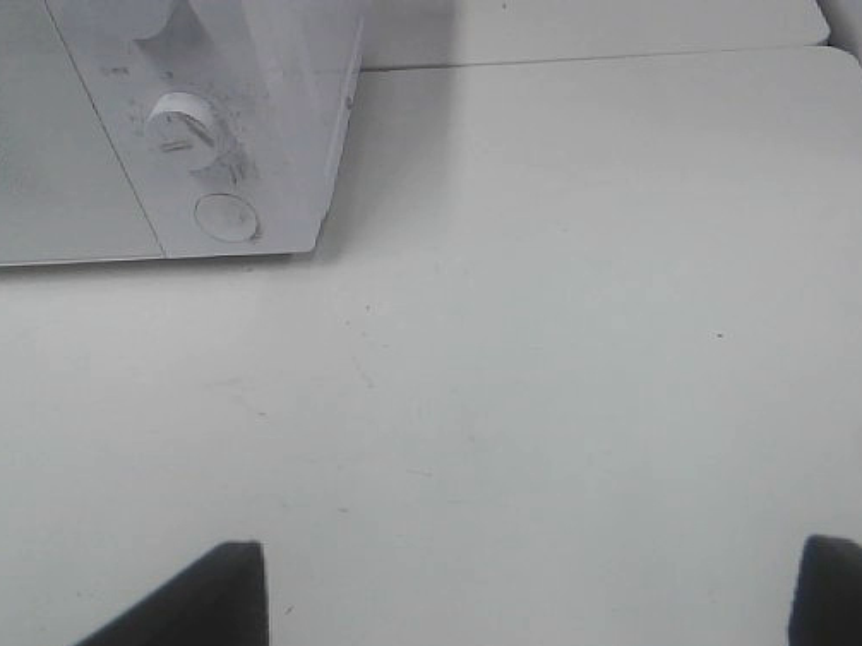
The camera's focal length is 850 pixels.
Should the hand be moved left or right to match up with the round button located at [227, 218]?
left
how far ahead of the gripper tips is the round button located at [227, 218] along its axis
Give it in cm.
40.8 centimeters
